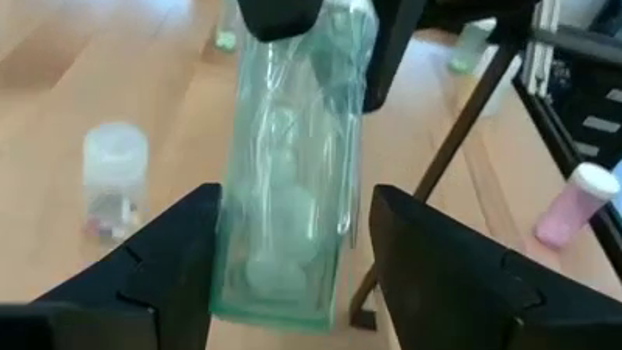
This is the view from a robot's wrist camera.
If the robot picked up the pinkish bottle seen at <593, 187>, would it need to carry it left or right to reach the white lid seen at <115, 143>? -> left
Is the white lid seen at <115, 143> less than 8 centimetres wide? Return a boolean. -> True
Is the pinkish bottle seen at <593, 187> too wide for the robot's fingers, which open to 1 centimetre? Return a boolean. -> True
